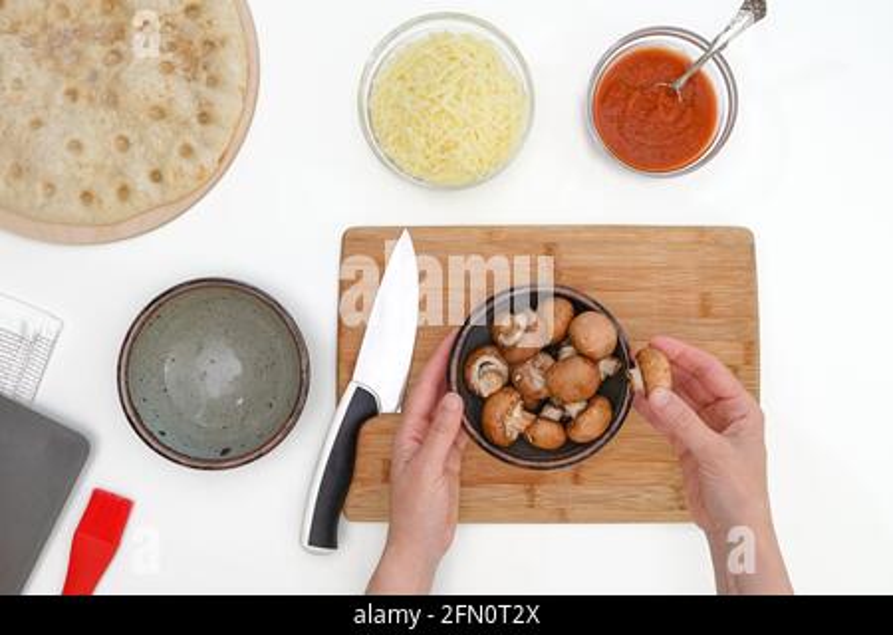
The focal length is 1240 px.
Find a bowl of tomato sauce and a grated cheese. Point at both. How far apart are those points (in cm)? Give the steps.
Bowl of tomato sauce: pixel (657, 106), depth ≈ 105.7 cm
Grated cheese: pixel (449, 110), depth ≈ 101.8 cm
Difference in the image plane ≈ 17.8 cm
Depth difference = 105.7 − 101.8 = 3.9 cm
Distance = √(difference in the image plane² + depth difference²) = √(17.8² + 3.9²) = 18.2 cm
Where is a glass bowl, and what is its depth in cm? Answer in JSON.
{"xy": [417, 34], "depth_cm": 108.1}
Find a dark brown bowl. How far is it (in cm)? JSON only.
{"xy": [213, 374], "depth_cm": 107.7}
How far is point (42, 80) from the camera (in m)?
1.055
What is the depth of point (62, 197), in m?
1.056
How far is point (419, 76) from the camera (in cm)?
103.2
